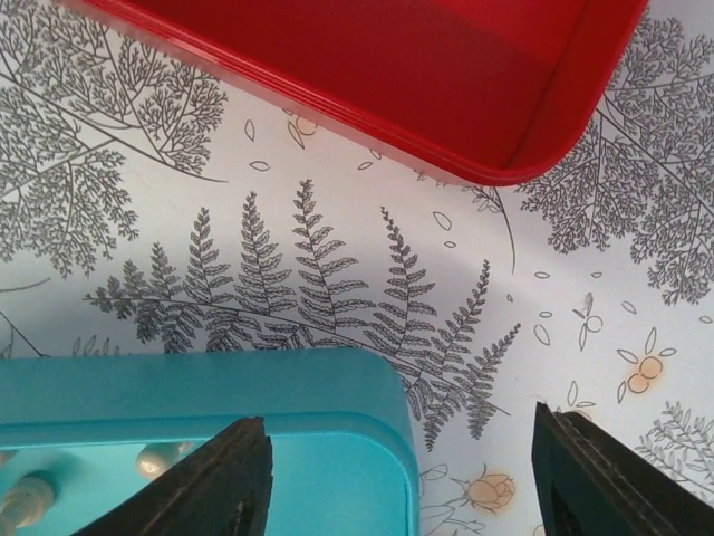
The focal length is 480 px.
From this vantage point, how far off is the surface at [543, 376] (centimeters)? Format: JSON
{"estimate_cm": 18.2}
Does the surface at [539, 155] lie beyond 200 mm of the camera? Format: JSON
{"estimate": false}
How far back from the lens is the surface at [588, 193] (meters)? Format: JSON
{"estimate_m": 0.170}
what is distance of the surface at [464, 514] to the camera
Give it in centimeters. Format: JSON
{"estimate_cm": 19.3}
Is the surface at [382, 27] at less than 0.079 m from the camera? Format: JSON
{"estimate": false}
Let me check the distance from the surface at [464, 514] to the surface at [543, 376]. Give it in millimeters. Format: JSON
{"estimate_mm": 67}
